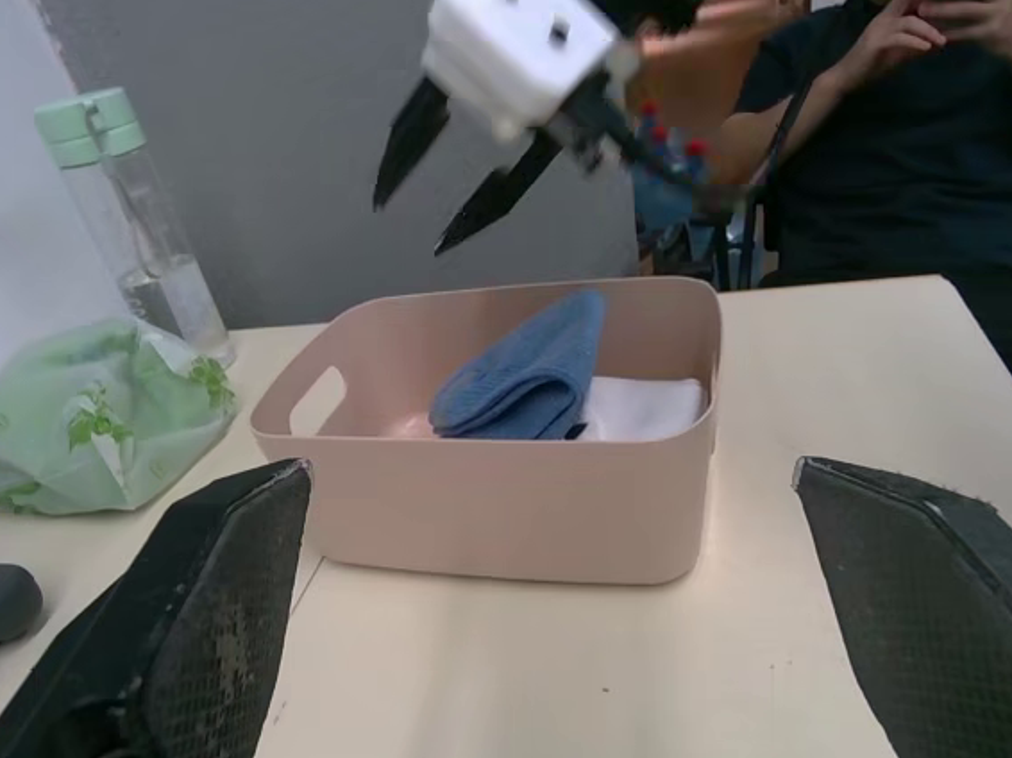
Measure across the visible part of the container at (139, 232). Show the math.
Physical size ≈ 7.2 cm
Endpoints: (101, 252), (176, 215)
Apparent size = √((176 - 101)² + (252 - 215)²) = 84 px
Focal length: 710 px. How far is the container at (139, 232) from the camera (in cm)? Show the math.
Depth = focal length × physical size / apparent size = 710 × 7.2 / 84 = 60.9 cm
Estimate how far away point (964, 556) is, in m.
0.07
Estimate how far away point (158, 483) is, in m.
0.52
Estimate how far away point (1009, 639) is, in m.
0.06
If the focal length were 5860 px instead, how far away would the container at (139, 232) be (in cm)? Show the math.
Depth = focal length × physical size / apparent size = 5860 × 7.2 / 84 = 502.3 cm
